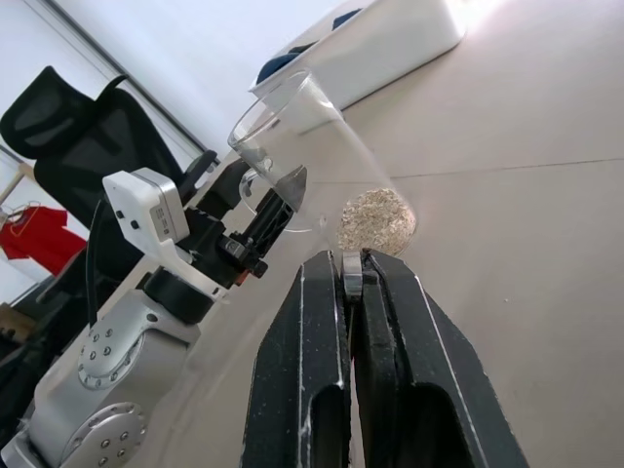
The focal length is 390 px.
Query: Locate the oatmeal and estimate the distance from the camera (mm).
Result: (376,220), 233 mm
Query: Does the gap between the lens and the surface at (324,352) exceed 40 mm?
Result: yes
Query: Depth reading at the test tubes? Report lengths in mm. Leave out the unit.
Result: not in view
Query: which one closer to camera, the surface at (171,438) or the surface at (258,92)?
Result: surface at (171,438)
